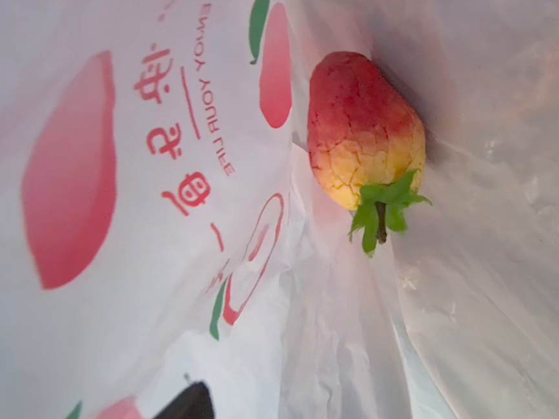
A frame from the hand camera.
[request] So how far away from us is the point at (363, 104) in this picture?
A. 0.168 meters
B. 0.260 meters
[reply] A
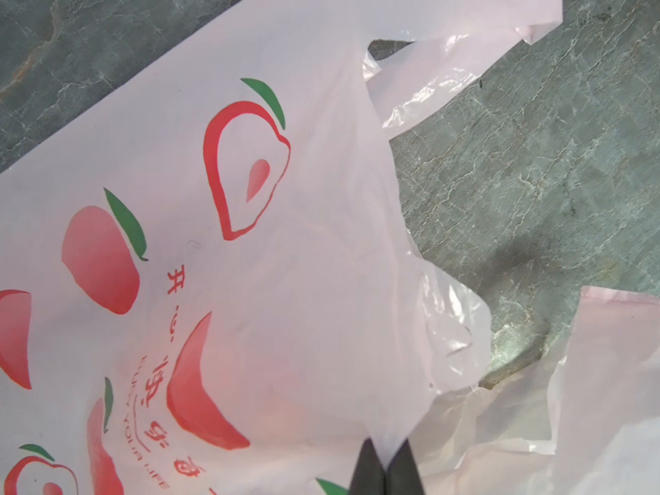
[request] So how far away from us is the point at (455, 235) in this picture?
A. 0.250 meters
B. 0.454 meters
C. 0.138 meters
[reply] A
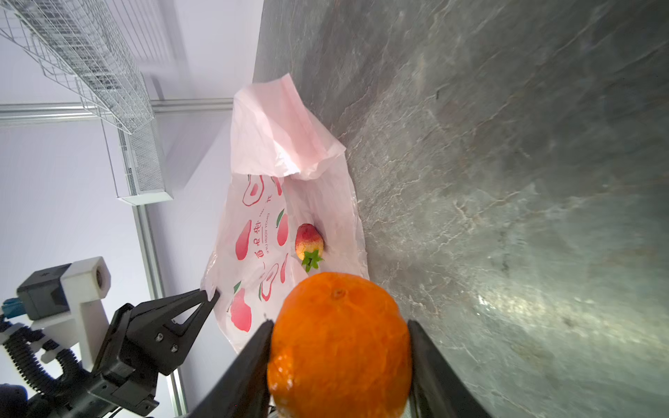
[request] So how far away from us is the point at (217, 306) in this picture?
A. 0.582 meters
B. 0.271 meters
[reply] B
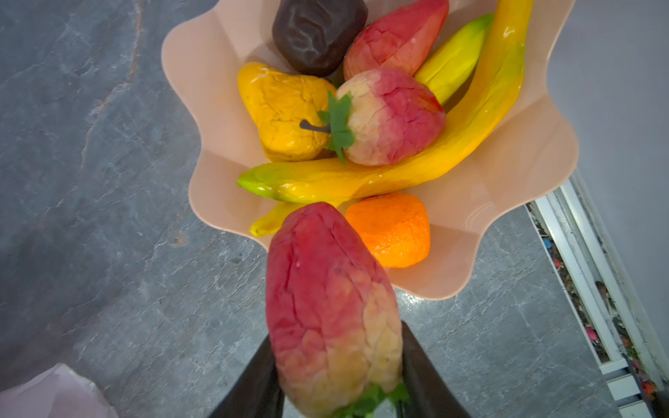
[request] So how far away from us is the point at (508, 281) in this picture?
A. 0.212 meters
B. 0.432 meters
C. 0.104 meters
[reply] A
